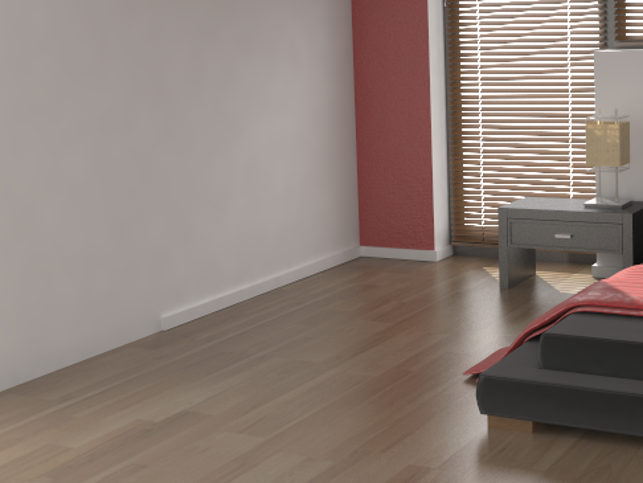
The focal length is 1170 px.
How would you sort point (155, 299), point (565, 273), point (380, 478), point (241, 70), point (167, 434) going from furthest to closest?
point (565, 273) → point (241, 70) → point (155, 299) → point (167, 434) → point (380, 478)

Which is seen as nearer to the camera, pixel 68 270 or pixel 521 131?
pixel 68 270

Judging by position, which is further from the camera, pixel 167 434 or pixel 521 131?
pixel 521 131

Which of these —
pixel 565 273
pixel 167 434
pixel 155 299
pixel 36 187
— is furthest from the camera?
pixel 565 273

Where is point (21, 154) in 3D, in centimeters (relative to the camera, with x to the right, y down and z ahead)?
(-119, -35, 467)

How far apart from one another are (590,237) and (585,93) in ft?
3.47

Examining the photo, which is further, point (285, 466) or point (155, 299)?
point (155, 299)

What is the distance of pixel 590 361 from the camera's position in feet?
12.8

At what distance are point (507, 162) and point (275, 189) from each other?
1.40 metres

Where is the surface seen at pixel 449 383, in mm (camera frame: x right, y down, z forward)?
(488, 538, 4520)

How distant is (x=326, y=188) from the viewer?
6.71 m

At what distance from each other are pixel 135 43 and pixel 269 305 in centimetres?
151

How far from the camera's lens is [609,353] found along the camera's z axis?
12.7ft

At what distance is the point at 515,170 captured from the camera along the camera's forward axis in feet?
21.9

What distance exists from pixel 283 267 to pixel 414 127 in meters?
1.16

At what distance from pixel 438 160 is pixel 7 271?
2.95 metres

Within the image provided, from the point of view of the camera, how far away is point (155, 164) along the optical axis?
538 cm

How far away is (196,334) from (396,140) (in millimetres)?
2015

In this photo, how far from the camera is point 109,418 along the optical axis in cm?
428

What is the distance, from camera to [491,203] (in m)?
6.81

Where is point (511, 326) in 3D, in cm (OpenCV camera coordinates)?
(86, 38, 532)

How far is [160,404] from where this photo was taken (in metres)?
4.42

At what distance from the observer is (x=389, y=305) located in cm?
582
